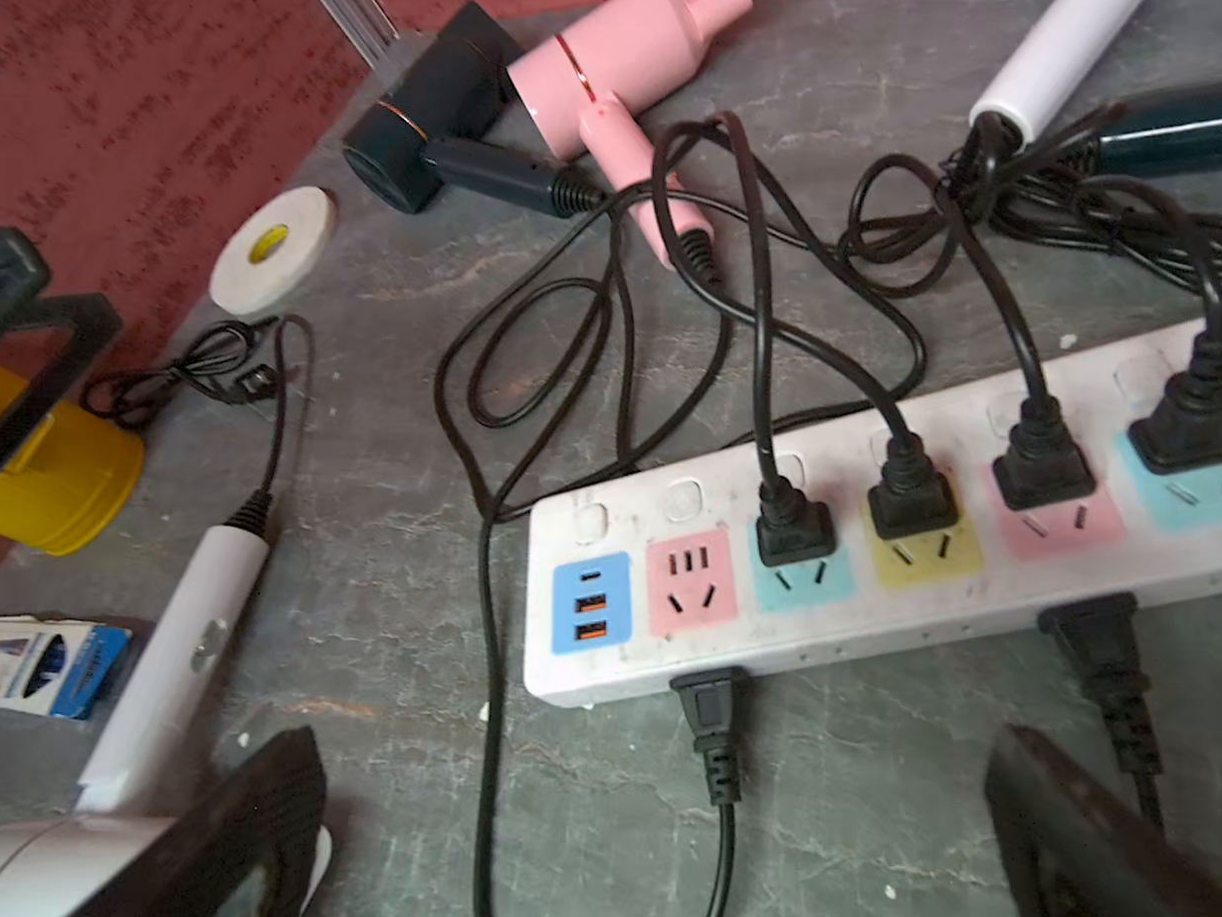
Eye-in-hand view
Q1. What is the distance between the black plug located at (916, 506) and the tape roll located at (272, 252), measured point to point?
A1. 563 millimeters

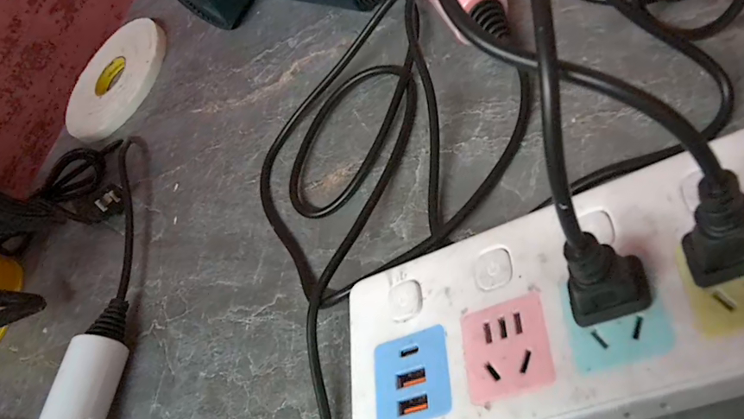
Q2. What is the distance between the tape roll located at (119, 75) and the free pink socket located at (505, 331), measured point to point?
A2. 502 millimeters

